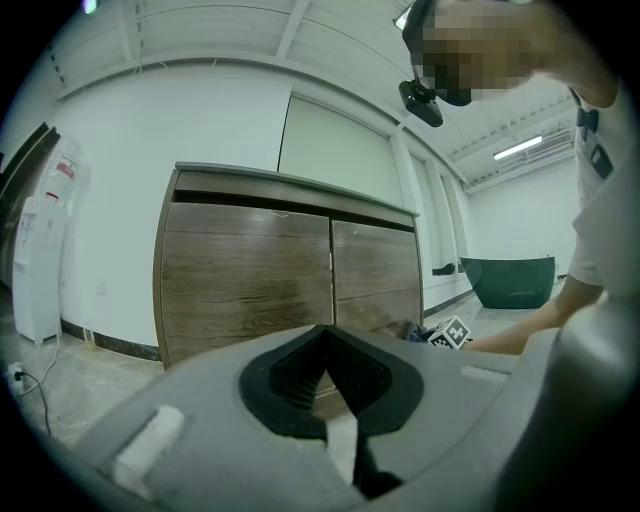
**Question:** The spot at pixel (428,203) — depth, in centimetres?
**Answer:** 202.0

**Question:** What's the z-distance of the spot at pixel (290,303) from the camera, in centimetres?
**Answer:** 30.5

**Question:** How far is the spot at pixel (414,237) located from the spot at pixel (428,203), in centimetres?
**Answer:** 212.7

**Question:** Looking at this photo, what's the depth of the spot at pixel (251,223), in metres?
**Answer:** 0.291

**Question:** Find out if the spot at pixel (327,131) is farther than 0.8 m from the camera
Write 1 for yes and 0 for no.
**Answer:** 1

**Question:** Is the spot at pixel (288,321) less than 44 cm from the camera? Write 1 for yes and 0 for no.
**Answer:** 1

